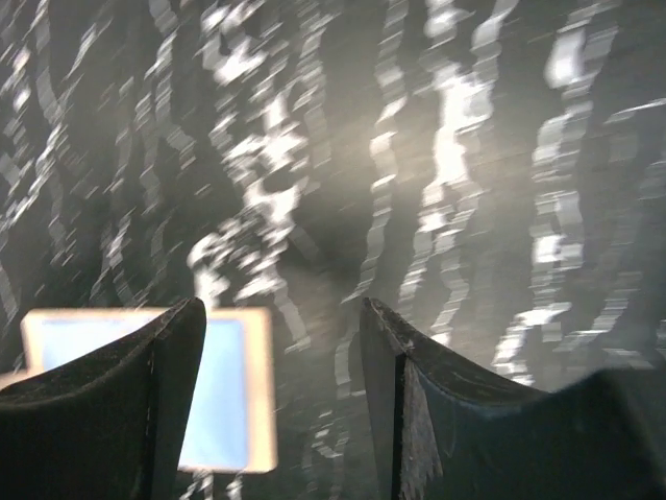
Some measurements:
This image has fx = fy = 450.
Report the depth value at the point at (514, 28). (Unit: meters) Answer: 0.250 m
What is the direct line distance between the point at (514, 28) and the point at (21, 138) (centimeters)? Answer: 29.7 cm
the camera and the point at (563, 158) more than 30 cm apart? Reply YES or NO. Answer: NO
